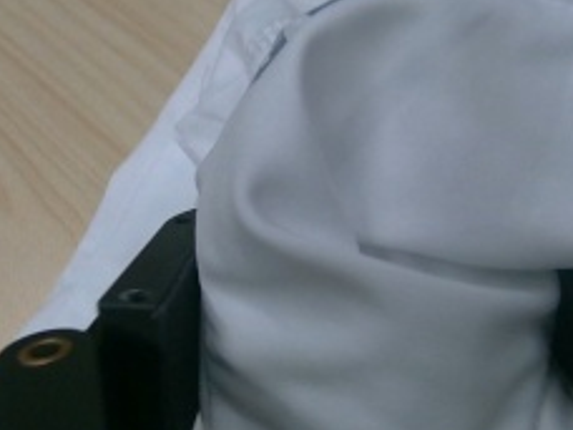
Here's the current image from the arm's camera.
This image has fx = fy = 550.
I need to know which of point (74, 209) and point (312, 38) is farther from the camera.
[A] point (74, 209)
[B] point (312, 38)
A
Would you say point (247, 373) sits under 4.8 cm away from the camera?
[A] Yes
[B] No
B
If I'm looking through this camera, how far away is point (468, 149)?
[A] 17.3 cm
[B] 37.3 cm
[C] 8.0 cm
C
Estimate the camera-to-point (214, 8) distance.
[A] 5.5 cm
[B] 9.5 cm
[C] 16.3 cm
C
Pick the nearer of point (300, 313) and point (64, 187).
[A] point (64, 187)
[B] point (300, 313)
B
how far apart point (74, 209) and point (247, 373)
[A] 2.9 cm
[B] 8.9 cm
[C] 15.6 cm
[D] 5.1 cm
B
